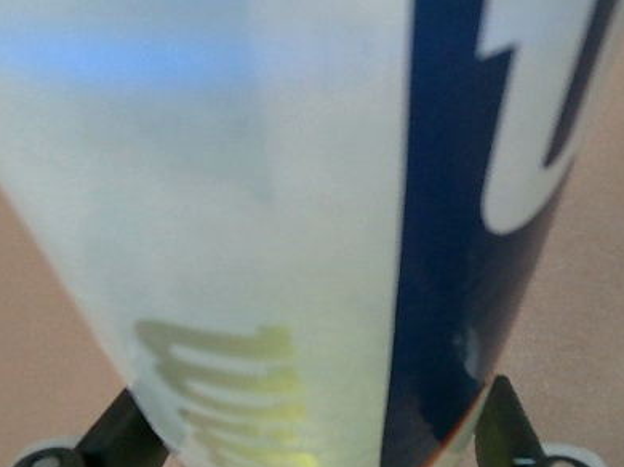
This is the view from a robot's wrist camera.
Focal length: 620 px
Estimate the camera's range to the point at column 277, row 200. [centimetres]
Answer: 6.6 centimetres
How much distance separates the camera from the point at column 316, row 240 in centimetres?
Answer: 7.0 centimetres
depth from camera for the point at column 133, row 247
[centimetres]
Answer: 7.4 centimetres
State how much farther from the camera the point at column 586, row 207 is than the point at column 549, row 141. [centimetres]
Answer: 18.6 centimetres
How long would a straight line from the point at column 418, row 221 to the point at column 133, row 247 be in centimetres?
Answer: 3.3 centimetres
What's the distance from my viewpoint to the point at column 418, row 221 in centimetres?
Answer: 7.1 centimetres
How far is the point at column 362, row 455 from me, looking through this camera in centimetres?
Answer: 10.7 centimetres
